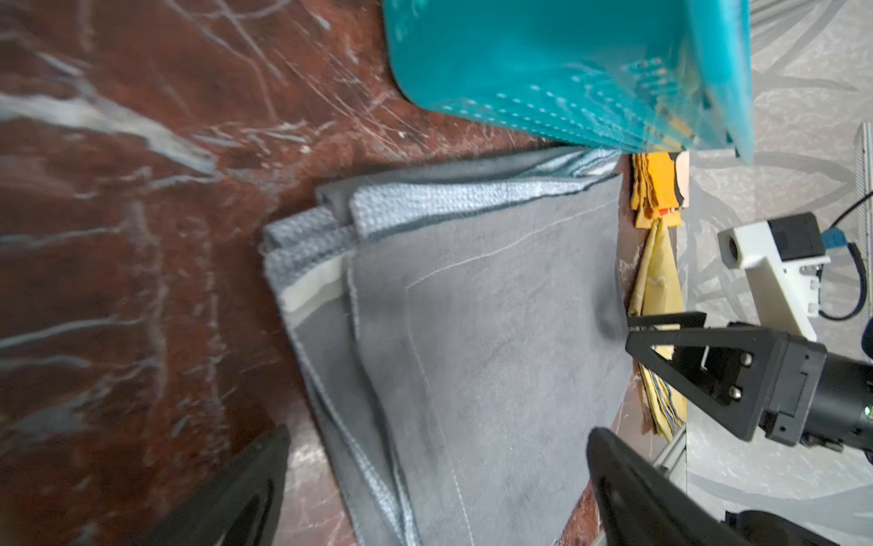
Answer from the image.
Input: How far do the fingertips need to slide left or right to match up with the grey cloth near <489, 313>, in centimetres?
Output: right by 2.8 cm
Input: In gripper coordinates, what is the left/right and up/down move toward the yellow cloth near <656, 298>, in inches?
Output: right by 11.1 in; down by 4.6 in
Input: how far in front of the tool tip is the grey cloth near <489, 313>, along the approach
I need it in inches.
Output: ~2.6 in
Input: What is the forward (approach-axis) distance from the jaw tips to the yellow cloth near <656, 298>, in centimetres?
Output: ~27.0 cm
